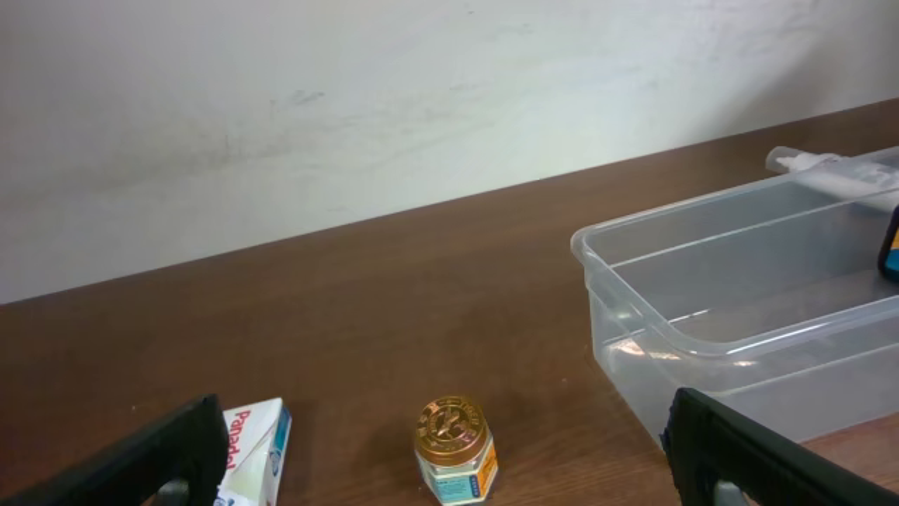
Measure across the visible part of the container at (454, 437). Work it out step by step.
True span ~ 4.0 cm
Edges: (418, 458), (492, 443)
Apparent span = sqrt((492 - 418)**2 + (458 - 443)**2) = 76 px
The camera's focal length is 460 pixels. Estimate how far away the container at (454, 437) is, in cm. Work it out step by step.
Distance = focal length * true span / apparent span = 460 * 4.0 / 76 = 24.2 cm
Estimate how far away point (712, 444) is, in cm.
7.9
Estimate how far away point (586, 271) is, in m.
0.27
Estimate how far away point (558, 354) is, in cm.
34.5
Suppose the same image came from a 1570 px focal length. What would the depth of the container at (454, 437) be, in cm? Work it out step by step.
Distance = focal length * true span / apparent span = 1570 * 4.0 / 76 = 82.6 cm
